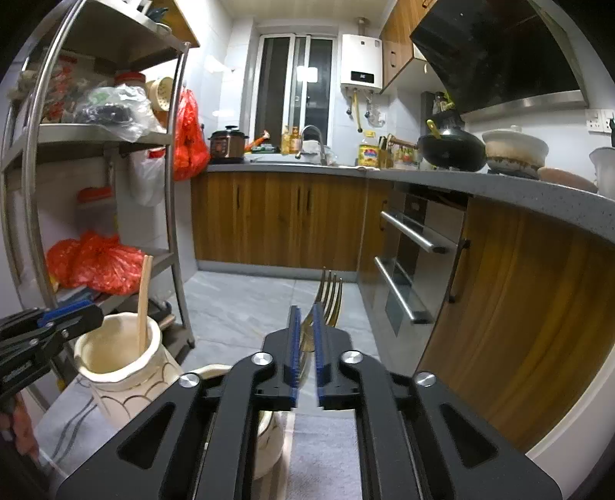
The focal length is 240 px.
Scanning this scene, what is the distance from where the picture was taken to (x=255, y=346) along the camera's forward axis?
1023 mm

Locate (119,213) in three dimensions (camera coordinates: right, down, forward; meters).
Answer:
(-0.854, -0.187, 0.811)

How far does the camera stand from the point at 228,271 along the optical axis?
5.557ft

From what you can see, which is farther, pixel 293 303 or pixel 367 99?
pixel 367 99

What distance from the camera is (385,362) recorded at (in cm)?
87.2

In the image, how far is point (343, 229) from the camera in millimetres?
1550

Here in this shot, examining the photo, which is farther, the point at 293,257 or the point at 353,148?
the point at 353,148

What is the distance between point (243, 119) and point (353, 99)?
977 mm

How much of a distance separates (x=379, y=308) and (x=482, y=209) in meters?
0.773

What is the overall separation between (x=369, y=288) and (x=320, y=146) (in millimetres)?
1226

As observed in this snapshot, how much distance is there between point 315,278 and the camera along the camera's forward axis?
168.2 cm

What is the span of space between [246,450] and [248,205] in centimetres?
157.1

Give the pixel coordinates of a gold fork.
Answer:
(330, 292)

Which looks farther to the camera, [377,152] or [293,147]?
[293,147]

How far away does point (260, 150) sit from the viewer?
1.946m

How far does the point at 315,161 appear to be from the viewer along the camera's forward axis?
182.3 cm

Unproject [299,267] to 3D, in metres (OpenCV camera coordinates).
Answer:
(-0.062, 0.093, 1.660)

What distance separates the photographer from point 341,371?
0.076 meters
